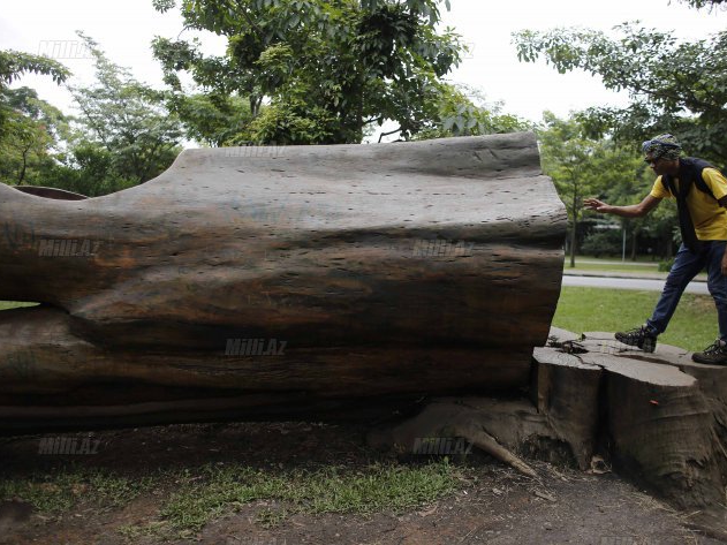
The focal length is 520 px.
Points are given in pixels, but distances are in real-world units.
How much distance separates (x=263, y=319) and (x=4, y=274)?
4.86ft

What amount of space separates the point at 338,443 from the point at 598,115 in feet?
26.4

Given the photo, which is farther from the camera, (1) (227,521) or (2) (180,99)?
(2) (180,99)

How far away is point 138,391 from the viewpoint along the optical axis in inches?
122

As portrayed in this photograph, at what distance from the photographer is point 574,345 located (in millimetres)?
3669

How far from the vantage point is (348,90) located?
6528 millimetres

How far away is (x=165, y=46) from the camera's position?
29.0 ft

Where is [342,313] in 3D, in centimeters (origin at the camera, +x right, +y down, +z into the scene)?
(-11, 23, 288)

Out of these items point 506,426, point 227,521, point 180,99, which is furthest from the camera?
point 180,99

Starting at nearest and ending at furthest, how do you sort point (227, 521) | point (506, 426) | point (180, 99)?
point (227, 521), point (506, 426), point (180, 99)

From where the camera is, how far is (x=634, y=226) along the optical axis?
28680 millimetres

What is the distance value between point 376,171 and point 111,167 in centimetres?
1220

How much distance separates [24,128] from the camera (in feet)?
31.0

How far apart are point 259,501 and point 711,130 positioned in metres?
8.43

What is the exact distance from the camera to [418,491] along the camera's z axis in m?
2.80

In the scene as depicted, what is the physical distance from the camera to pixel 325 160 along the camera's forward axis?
344 centimetres

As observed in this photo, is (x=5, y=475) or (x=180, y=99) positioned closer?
(x=5, y=475)

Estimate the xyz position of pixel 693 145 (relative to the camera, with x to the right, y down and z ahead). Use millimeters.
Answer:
(5112, -1966, 7935)

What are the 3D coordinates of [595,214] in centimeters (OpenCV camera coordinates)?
(1389, -345, 3084)

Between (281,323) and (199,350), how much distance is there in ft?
1.69

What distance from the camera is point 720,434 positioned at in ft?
10.7

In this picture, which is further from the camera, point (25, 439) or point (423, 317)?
point (25, 439)

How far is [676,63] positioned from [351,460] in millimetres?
8196
